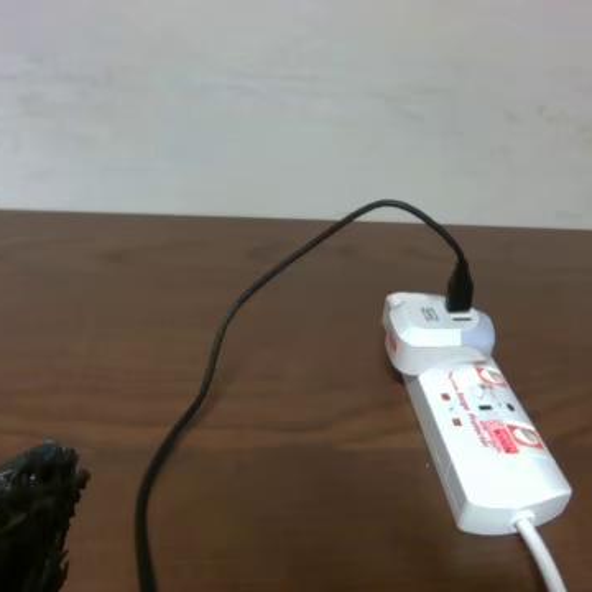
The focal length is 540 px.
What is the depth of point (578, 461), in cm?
32.9
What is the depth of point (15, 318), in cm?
41.6
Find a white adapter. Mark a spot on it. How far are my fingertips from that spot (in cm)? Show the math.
Where the fingertips would meet: pixel (326, 489), depth ≈ 9.5 cm
White adapter: pixel (505, 485), depth ≈ 27.6 cm
Forward = object depth - fingertip depth = 27.6 - 9.5 = 18.1 cm
Right of the fingertips ≈ 9.3 cm
Down from the fingertips ≈ 6.5 cm
Distance = sqrt(forward^2 + right^2 + down^2) = sqrt(18.1^2 + 9.3^2 + 6.5^2) = 21.4 cm
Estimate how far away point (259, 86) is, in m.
0.554
